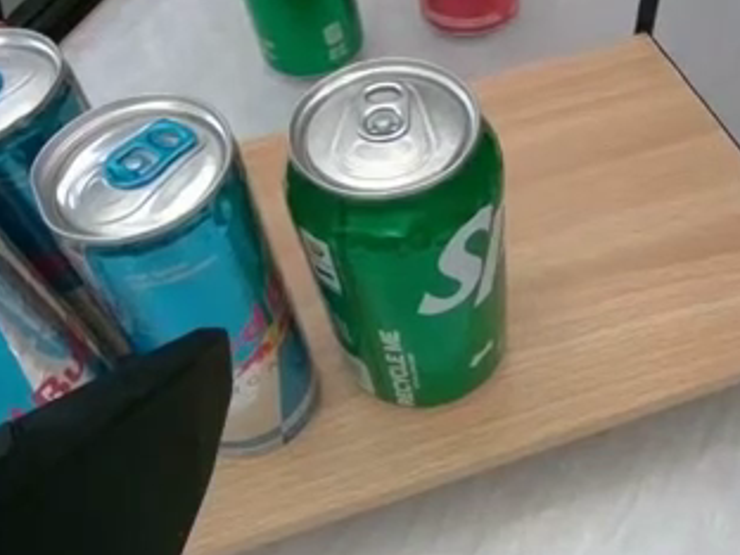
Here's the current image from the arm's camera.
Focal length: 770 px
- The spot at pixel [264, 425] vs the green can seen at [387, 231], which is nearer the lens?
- the green can seen at [387, 231]
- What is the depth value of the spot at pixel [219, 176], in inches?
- 7.7 inches
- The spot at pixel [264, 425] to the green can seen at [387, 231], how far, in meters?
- 0.101 meters
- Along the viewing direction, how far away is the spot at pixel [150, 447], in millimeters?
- 87 millimeters
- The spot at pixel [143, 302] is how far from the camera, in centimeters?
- 21.0 centimeters
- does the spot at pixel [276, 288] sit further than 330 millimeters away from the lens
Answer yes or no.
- no
